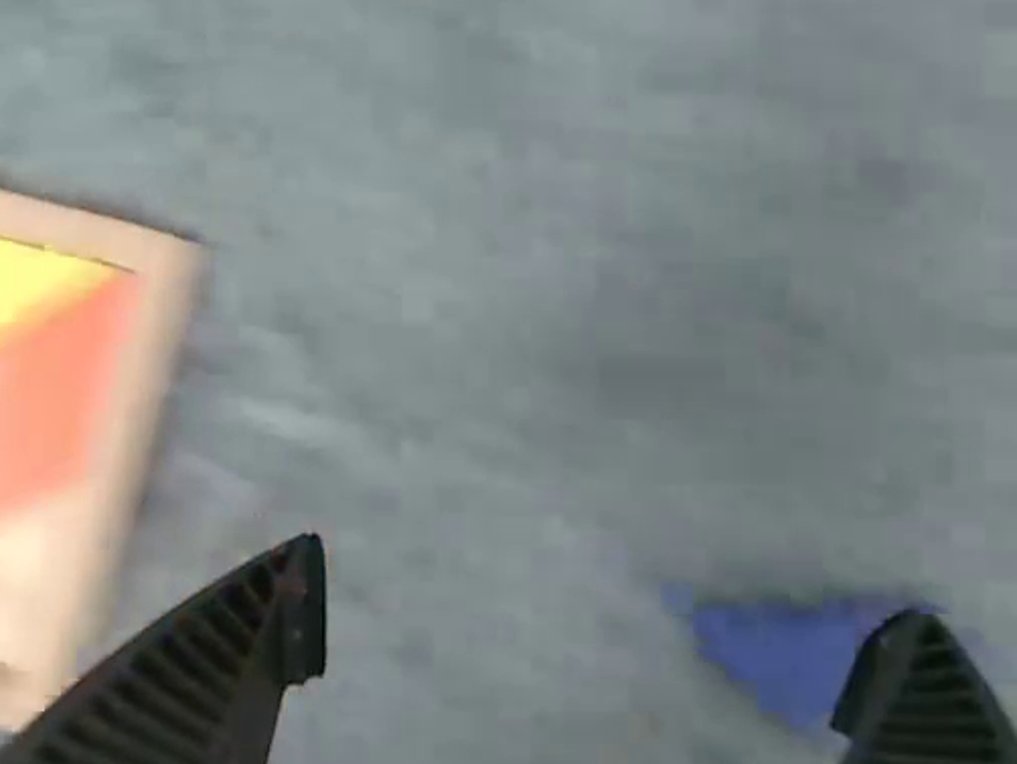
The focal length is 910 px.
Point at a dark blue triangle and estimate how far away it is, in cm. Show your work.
Position in the image: (778, 647)
Endpoints: (791, 725), (796, 604)
Apparent size = √((796 - 791)² + (725 - 604)²) = 121 px
Real size ≈ 3.1 cm
Depth = focal length · real size / apparent size = 910 · 3.1 / 121 = 23.3 cm
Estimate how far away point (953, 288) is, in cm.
23.8
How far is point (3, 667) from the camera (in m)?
0.214
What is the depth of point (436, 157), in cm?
22.2
